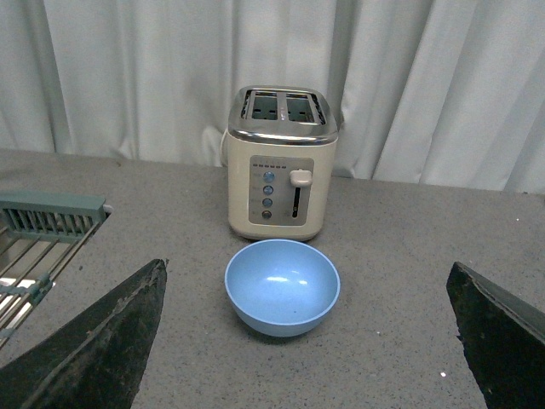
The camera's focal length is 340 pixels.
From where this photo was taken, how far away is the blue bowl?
456mm
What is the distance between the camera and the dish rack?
595mm
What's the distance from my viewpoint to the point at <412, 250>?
545mm
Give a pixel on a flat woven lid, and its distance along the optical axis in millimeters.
I don't see any flat woven lid in this image.
